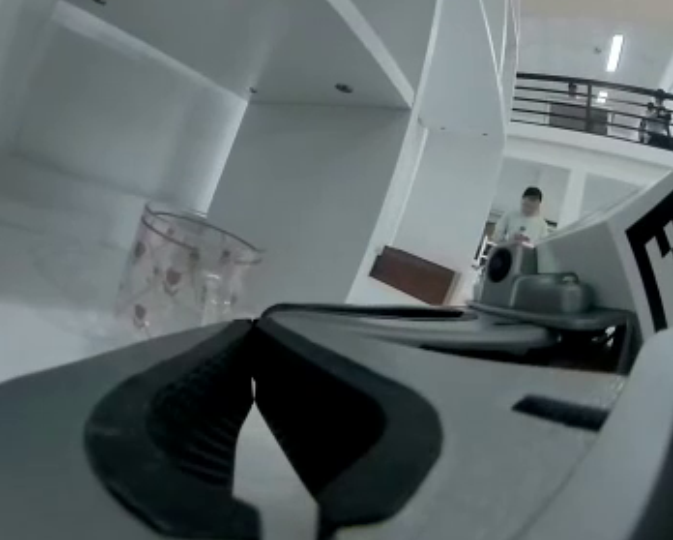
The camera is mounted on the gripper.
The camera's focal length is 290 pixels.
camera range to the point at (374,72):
17.8 cm
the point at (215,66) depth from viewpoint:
22.8 cm
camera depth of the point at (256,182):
31.0 cm
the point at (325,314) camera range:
12.0 cm
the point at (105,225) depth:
26.1 cm
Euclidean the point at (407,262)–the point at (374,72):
70.6 cm
